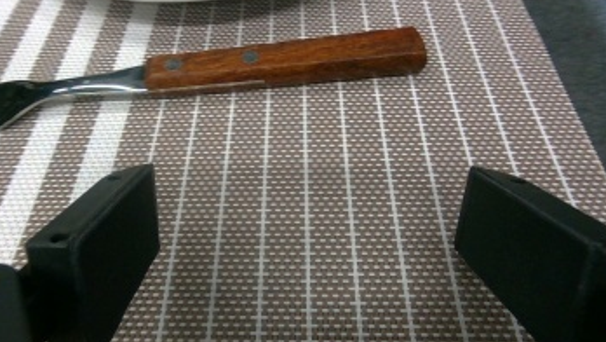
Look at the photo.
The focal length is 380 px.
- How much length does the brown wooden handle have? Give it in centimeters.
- Approx. 9.6 centimetres.
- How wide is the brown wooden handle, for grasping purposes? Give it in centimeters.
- Approx. 1.5 centimetres.
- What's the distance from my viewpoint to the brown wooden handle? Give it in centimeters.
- Approx. 12.8 centimetres.
